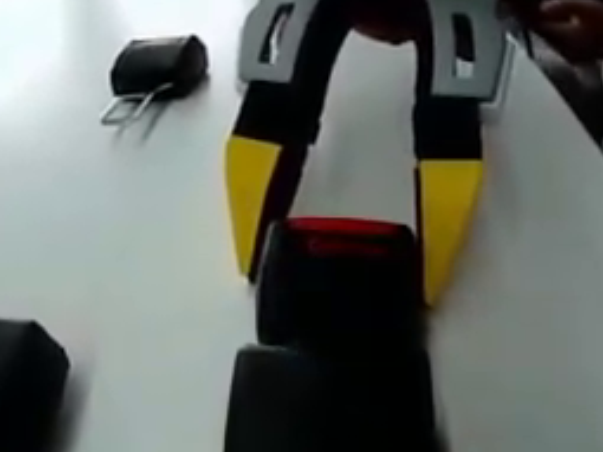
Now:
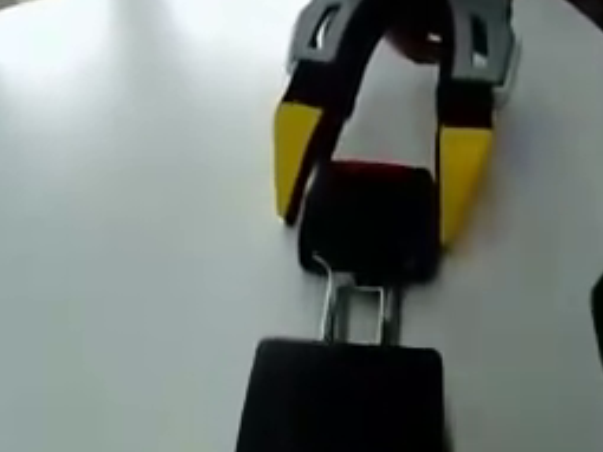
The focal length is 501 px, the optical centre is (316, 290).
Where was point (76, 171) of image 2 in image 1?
out of view
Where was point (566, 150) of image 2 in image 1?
[334, 107]
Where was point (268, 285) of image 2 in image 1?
[0, 262]
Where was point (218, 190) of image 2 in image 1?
out of view
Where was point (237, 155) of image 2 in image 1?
[23, 152]
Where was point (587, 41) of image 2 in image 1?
out of view
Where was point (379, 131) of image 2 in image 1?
[145, 114]
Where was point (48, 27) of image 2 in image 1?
out of view
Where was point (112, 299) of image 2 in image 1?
out of view
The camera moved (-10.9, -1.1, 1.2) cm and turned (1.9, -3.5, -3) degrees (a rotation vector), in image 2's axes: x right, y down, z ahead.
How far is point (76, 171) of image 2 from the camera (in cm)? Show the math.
Same point in image 1: out of view, so can't triangulate
Depth by eye ≈ 24.3 cm
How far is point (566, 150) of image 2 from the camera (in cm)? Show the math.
Same point in image 1: (334, 107)
Lens distortion: too large to triangulate
Depth by eye ≈ 24.6 cm
